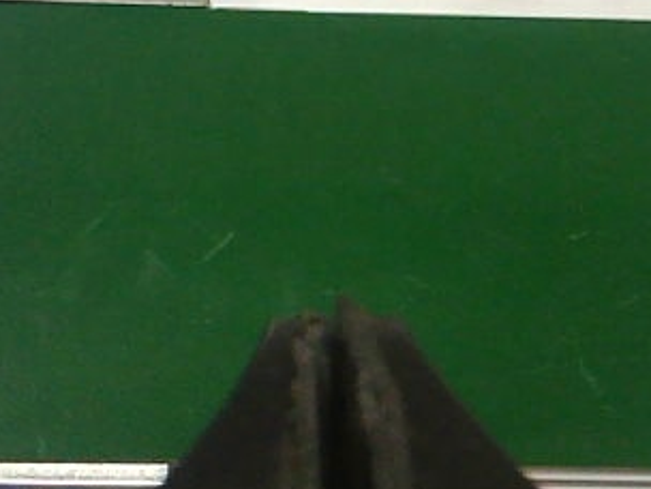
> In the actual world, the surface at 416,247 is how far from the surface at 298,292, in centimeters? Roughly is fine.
About 4 centimeters apart.
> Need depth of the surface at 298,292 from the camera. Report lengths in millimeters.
The surface at 298,292 sits about 295 millimeters away.
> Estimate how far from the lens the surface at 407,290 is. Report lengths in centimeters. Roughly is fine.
The depth is 30 centimeters.
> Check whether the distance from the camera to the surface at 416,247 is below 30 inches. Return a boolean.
true
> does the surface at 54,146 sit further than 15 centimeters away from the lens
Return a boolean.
true
